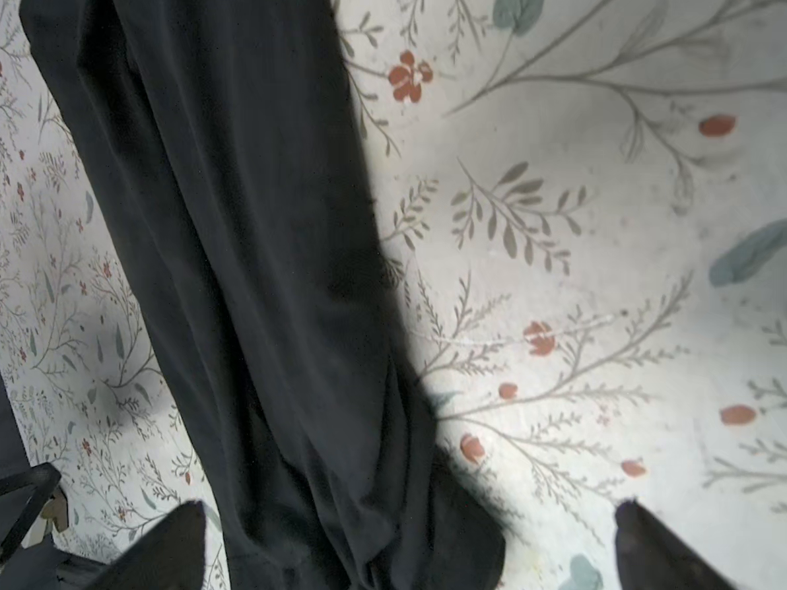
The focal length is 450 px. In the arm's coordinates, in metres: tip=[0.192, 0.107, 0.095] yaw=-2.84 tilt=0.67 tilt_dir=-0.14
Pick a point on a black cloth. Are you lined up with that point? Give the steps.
Black cloth: pixel (176, 14)
Where the gripper would land if lowered vertically: (540, 382)
Error right in the picture: about -0.179 m
Error up in the picture: about 0.142 m
Picture right, in the arm's axes = (cos(yaw), sin(yaw)) = (cos(-2.84), sin(-2.84)) = (-0.955, -0.297)
Picture up, in the arm's axes = (-sin(yaw), cos(yaw)) = (0.297, -0.955)
Move = error right * picture right + error up * picture up = -0.179 * (-0.955, -0.297) + 0.142 * (0.297, -0.955) = (0.213, -0.082) m
Target = tip + move = (0.192, 0.107) + (0.213, -0.082) = (0.405, 0.025) m
Length of the move = sqrt(0.213^2 + (-0.082)^2) = 0.228 m
Lined up (within 0.02 m)? 0.228 >= 0.02, so no
